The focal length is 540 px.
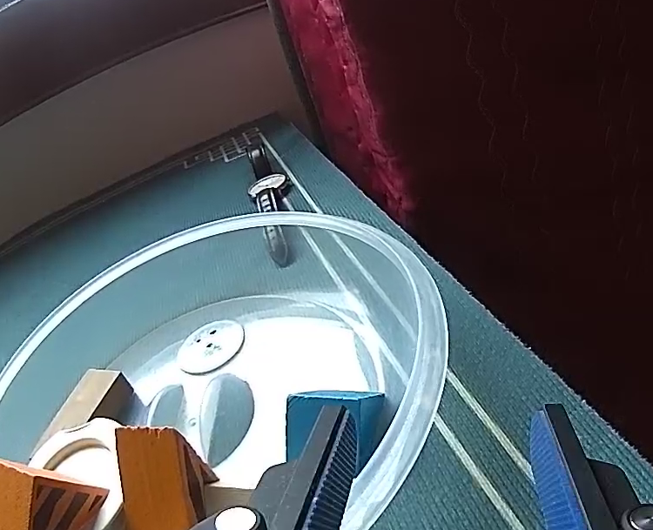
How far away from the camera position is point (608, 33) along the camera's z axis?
322 millimetres

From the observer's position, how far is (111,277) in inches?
11.53

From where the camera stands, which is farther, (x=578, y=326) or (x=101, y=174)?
(x=101, y=174)

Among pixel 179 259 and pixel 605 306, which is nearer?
pixel 179 259

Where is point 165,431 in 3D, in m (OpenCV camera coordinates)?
(-0.054, 0.052, 0.164)

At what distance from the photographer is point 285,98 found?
0.581 m

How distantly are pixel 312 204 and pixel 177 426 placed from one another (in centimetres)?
18.7

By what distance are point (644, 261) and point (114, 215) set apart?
19.31 inches

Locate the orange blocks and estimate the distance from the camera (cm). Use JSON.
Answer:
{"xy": [36, 502], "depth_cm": 13.9}

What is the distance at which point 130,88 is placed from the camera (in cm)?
52.3

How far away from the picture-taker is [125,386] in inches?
9.82

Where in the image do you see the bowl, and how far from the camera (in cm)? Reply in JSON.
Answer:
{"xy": [427, 311], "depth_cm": 18.6}

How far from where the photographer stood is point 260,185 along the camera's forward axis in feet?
1.322

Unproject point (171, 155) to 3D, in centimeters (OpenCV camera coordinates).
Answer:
(-17.4, -11.9, 57.0)

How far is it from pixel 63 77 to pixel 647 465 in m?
0.581

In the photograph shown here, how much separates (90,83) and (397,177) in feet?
1.193

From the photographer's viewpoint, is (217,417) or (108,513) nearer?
(108,513)

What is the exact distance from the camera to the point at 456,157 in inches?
13.62

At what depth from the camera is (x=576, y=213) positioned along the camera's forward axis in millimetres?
379
